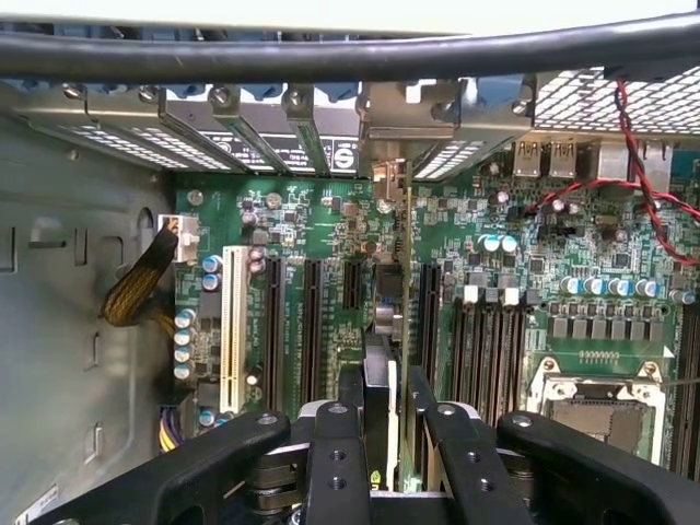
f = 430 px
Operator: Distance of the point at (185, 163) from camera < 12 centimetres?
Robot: No
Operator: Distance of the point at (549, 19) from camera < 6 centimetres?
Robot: No
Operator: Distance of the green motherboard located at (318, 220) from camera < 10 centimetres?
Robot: No
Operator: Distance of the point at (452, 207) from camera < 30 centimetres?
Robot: Yes
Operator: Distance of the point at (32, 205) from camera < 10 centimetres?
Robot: No
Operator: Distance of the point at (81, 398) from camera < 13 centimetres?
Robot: No
